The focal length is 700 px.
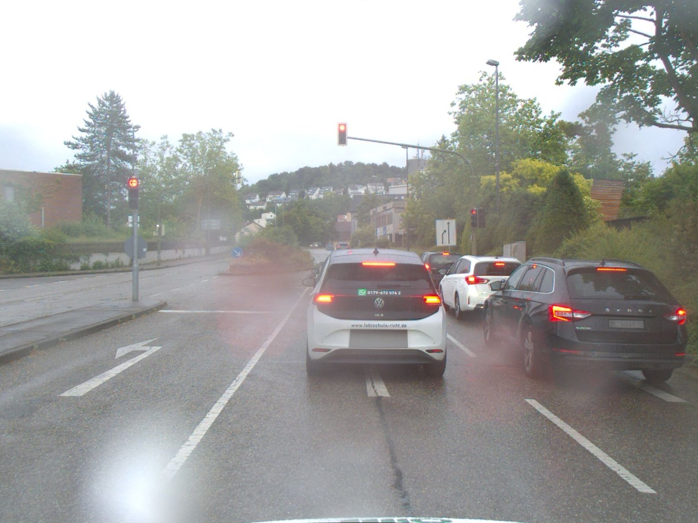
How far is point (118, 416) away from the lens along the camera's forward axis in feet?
21.9

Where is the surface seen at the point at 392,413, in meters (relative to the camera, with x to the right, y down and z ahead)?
(0.50, 1.68, 8.15)

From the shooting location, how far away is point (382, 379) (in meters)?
8.37

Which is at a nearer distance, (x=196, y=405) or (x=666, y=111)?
(x=196, y=405)

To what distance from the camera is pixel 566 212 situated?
2815 cm

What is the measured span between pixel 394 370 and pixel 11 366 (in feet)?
16.3

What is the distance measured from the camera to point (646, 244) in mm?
22883

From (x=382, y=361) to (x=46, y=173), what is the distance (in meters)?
80.1

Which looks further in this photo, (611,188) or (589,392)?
(611,188)

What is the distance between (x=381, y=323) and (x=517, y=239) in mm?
24442

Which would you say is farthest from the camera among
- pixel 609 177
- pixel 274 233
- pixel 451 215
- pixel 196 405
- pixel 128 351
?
pixel 609 177

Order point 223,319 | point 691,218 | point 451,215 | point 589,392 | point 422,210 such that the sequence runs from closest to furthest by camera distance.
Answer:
point 589,392 → point 691,218 → point 223,319 → point 451,215 → point 422,210

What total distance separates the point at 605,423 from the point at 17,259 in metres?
42.4

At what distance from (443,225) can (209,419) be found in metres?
38.0

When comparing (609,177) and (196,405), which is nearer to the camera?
(196,405)

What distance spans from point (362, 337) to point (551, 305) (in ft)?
7.39

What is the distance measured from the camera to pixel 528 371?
9.29 meters

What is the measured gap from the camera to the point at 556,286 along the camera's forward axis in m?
8.28

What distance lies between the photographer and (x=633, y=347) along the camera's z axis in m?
7.84

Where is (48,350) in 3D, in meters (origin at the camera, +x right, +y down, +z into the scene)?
(-4.53, 1.28, 10.70)

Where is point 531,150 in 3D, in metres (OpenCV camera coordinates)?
(16.08, -9.35, 61.94)

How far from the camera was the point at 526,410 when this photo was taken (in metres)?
7.16

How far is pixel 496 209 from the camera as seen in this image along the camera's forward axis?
115ft
